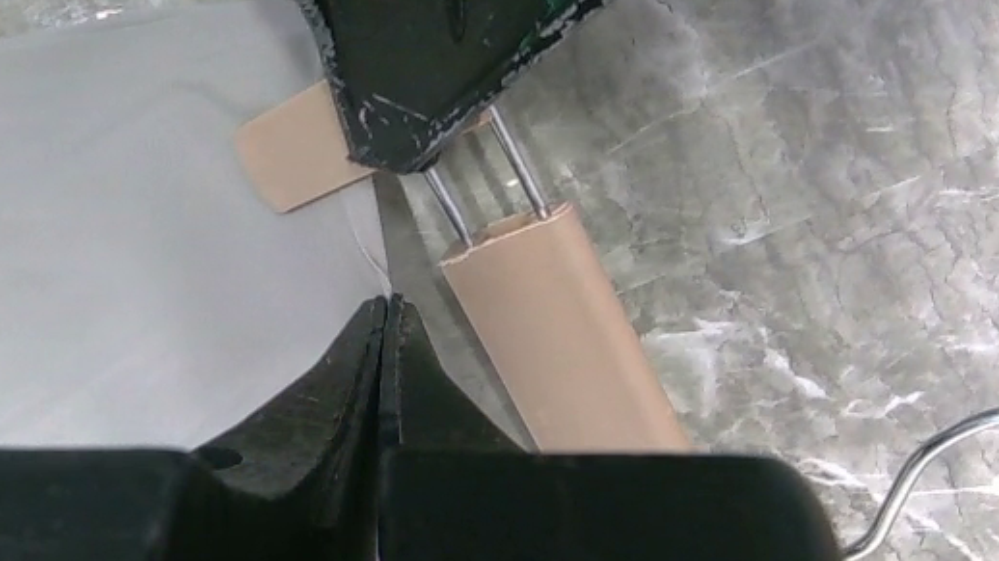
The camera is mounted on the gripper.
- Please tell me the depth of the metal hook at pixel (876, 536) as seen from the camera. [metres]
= 0.188
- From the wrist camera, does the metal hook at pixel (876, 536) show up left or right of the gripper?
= right
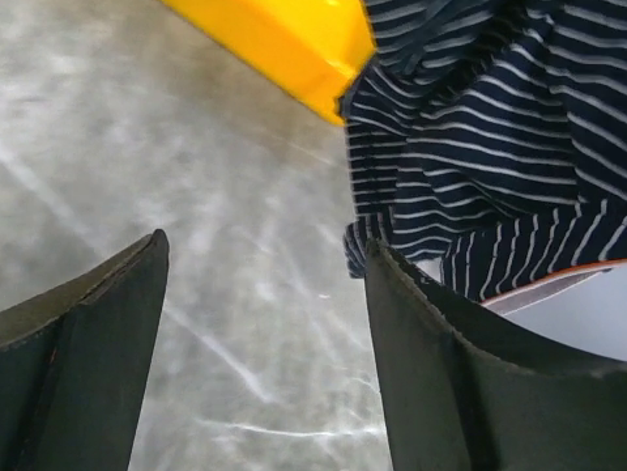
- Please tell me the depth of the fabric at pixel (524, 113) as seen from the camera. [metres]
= 0.134
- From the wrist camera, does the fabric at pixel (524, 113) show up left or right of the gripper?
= right
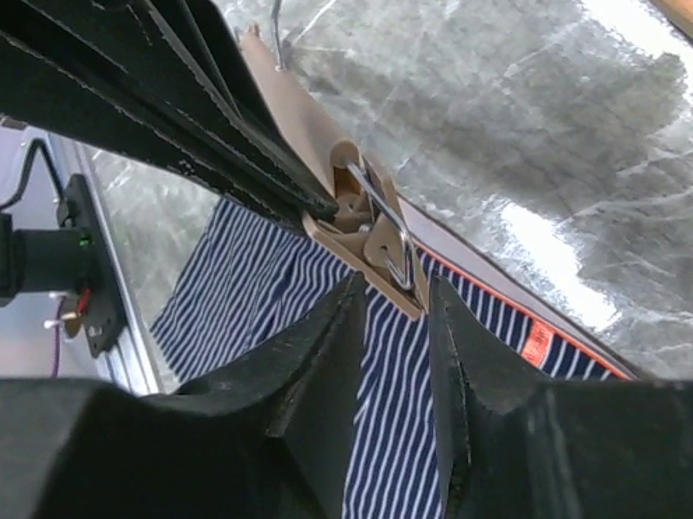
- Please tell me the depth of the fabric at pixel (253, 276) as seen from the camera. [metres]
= 0.377
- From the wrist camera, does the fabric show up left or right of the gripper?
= left
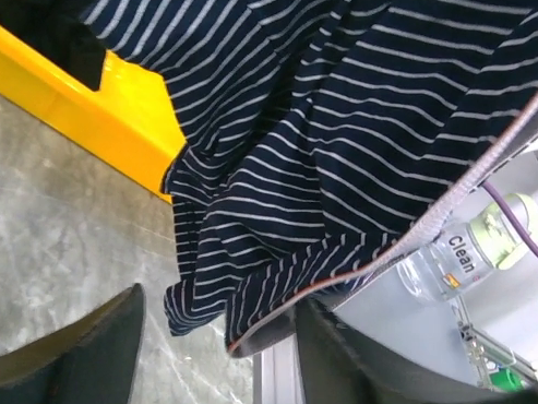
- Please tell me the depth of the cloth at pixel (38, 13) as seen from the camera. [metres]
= 0.367
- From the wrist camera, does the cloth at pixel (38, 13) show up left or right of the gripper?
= left
